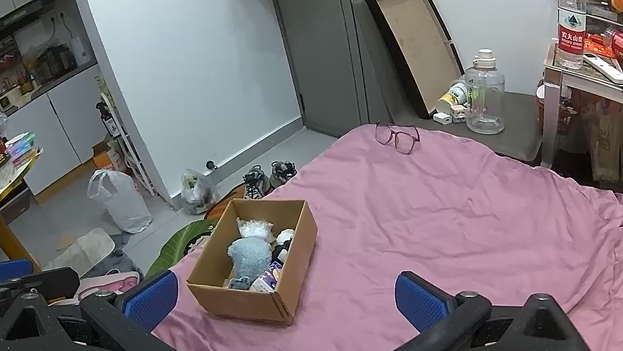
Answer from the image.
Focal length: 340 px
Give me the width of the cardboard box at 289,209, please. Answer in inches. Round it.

~7 in.

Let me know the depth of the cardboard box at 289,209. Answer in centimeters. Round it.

~61 cm.

